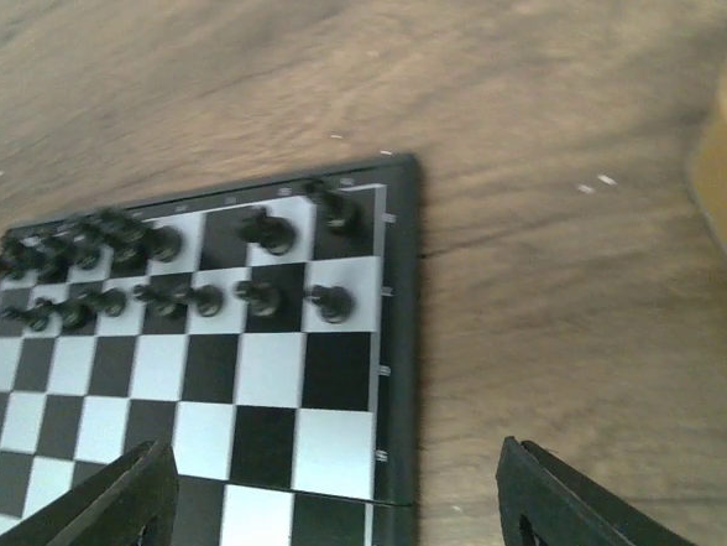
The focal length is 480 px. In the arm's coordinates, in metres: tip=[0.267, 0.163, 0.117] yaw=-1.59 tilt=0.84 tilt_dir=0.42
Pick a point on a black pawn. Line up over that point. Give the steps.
Black pawn: pixel (333, 300)
Where the gripper would land: (452, 460)
Gap right in the picture ≈ -0.038 m
Gap up in the picture ≈ 0.061 m
Picture right, in the arm's axes = (cos(yaw), sin(yaw)) = (cos(-1.59), sin(-1.59)) = (-0.019, -1.000)
Picture up, in the arm's axes = (-sin(yaw), cos(yaw)) = (1.000, -0.019)
Move = gap right · picture right + gap up · picture up = -0.038 · (-0.019, -1.000) + 0.061 · (1.000, -0.019) = (0.062, 0.037) m
Target = tip + move = (0.267, 0.163) + (0.062, 0.037) = (0.329, 0.200) m
Length of the move = √(0.062² + 0.037²) = 0.072 m
Already lined up (within 0.02 m)? 0.072 ≥ 0.02, so no
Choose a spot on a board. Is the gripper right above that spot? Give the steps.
Board: pixel (286, 411)
Where the gripper would land: (452, 460)
Gap right in the picture ≈ -0.063 m
Gap up in the picture ≈ 0.019 m
Picture right, in the arm's axes = (cos(yaw), sin(yaw)) = (cos(-1.59), sin(-1.59)) = (-0.019, -1.000)
Picture up, in the arm's axes = (-sin(yaw), cos(yaw)) = (1.000, -0.019)
Move = gap right · picture right + gap up · picture up = -0.063 · (-0.019, -1.000) + 0.019 · (1.000, -0.019) = (0.020, 0.063) m
Target = tip + move = (0.267, 0.163) + (0.020, 0.063) = (0.287, 0.226) m
Length of the move = √(0.020² + 0.063²) = 0.066 m
Lined up (within 0.02 m)? 0.066 ≥ 0.02, so no
